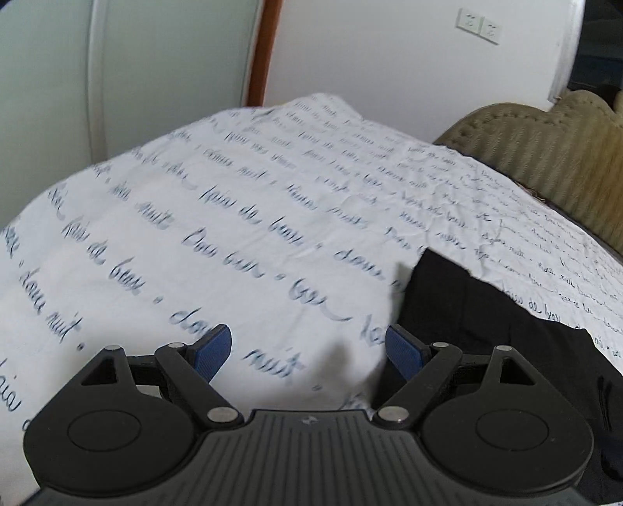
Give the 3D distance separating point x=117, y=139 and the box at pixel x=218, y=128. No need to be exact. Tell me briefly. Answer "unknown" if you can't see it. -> unknown
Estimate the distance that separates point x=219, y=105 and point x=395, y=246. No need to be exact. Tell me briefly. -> Approximately 91 centimeters.
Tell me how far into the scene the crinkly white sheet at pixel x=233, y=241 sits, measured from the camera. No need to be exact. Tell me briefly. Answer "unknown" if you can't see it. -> 25 centimeters or so.
